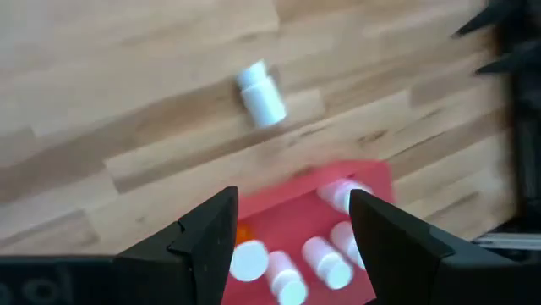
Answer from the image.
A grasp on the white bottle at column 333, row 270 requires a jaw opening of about 3.9 centimetres.
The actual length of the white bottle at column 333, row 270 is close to 7.7 centimetres.
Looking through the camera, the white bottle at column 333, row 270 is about 33.8 centimetres away.
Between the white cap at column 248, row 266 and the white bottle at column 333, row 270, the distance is 10.8 centimetres.
